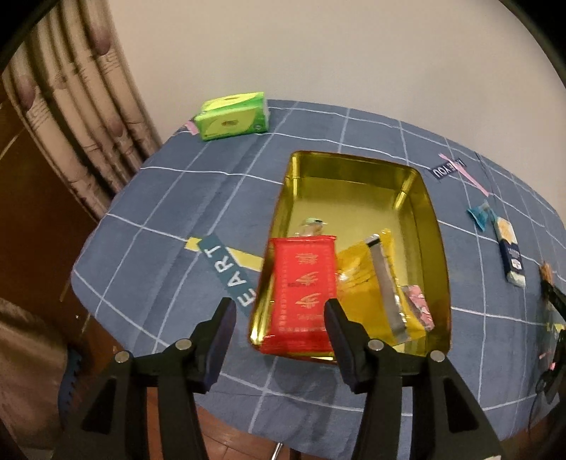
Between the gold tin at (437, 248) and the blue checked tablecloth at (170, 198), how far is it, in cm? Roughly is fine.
37
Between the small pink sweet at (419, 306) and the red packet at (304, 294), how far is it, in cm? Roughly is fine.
11
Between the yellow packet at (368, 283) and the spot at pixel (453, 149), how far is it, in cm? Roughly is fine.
44
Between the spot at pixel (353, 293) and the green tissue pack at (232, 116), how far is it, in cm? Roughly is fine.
36
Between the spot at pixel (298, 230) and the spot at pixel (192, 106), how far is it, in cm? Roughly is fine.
61
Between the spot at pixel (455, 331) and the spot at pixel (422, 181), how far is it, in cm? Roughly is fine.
19
